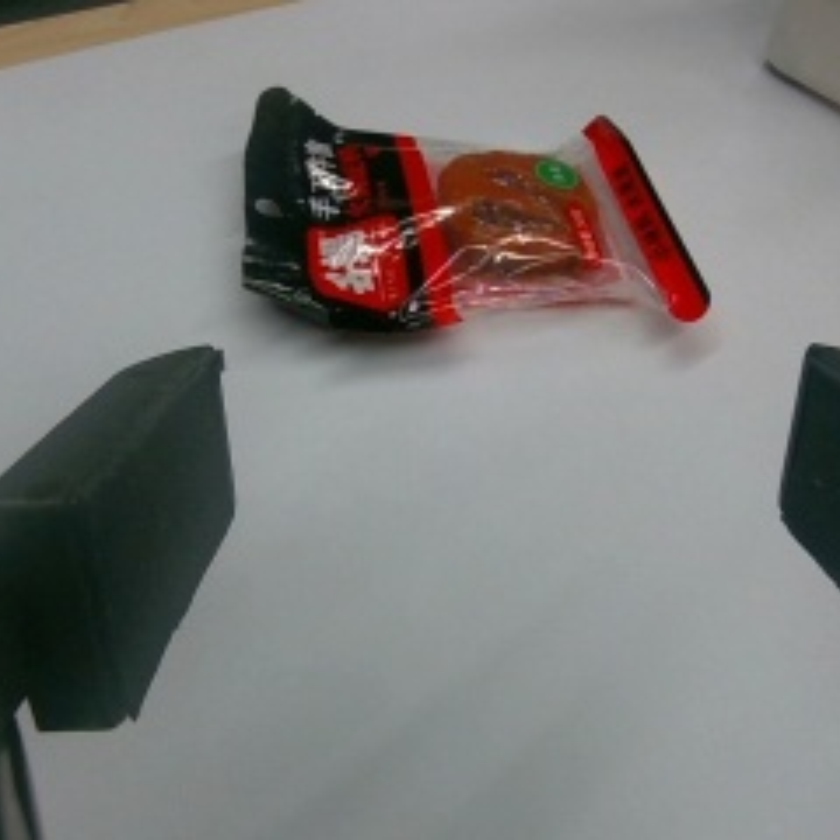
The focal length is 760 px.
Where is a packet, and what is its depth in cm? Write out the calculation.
Pixel: (414, 232)
Edges: (245, 203), (677, 240)
Apparent span = sqrt((677 - 245)**2 + (240 - 203)**2) = 434 px
Physical span ~ 15.1 cm
Distance from the camera = focal length * physical span / apparent span = 760 * 15.1 / 434 = 26.4 cm
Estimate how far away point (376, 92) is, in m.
0.344
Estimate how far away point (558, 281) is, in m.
0.260
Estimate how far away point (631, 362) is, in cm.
25.7
